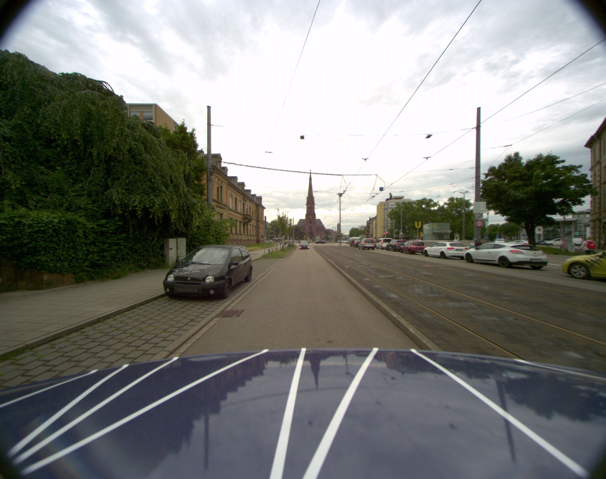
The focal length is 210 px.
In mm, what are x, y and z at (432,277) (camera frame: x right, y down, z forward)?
(5232, 1438, 8646)

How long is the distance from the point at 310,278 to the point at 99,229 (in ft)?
25.4

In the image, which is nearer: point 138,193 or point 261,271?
point 138,193

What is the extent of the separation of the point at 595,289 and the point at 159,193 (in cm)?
1553

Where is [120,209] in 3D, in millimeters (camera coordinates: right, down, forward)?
(-6482, -1131, 7523)

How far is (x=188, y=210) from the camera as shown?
10042 mm

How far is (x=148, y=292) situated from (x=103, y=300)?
990mm

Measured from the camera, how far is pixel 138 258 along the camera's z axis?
8.84m

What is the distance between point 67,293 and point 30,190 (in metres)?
3.59

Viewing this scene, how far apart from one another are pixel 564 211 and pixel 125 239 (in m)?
41.9

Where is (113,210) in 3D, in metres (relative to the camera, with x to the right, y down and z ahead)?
(-6.60, -1.09, 7.36)

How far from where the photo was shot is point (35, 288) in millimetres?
5591

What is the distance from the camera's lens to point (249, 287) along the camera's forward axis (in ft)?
25.6

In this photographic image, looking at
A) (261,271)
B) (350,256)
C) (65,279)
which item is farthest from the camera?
(350,256)

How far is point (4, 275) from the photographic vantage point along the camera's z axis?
5.36m

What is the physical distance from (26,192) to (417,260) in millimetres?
19674

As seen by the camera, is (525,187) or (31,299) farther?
(525,187)

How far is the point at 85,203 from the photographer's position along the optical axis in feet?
23.1

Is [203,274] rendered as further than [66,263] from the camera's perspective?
No

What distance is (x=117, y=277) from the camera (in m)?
7.63

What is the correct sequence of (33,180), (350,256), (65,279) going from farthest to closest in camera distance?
(350,256) > (33,180) > (65,279)

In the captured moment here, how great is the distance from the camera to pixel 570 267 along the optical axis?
844 centimetres

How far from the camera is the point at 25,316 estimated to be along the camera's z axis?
424 centimetres
